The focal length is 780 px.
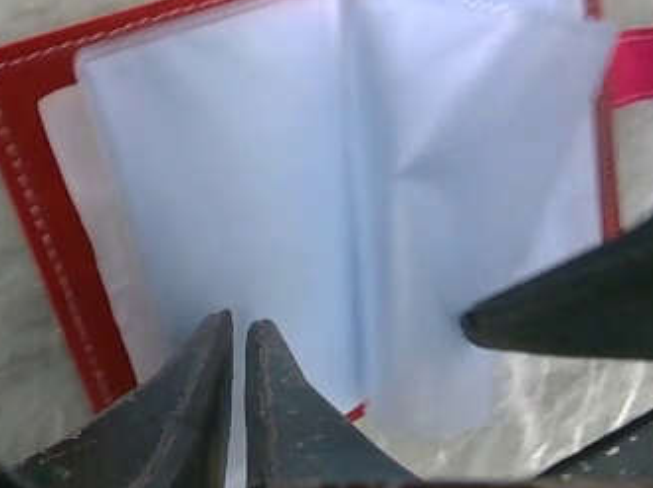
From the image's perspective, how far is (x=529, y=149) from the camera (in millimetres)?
186

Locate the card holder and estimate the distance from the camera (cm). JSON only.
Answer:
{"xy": [311, 139], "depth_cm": 16.2}

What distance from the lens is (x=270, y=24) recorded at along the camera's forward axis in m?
0.152

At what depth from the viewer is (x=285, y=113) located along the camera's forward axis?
0.157m

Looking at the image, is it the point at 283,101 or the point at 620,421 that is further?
the point at 620,421

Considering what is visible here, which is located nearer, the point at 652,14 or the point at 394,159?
the point at 394,159

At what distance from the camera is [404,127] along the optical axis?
16.8 centimetres

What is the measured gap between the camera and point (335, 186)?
0.549ft

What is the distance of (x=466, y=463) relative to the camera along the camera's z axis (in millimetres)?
226

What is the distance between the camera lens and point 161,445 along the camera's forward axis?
0.084 m

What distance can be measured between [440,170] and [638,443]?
0.516 ft

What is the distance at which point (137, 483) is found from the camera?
0.071m

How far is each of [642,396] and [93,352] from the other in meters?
0.199

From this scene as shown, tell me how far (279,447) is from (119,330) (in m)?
0.075

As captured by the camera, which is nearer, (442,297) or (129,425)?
(129,425)

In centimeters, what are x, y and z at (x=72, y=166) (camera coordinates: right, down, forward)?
(-4.6, -1.4, 13.8)

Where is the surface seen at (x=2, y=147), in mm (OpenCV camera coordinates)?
(-57, -17, 133)

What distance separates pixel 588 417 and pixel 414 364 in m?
0.104
